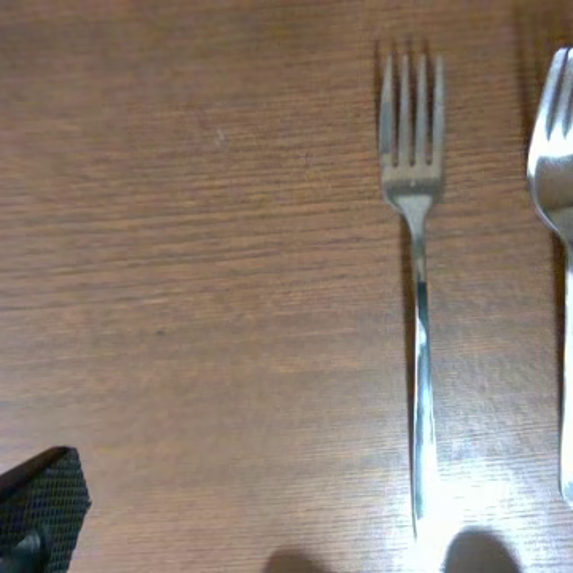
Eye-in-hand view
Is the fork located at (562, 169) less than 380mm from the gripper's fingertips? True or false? True.
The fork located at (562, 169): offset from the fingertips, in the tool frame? 90mm to the right, 29mm up, 127mm forward.
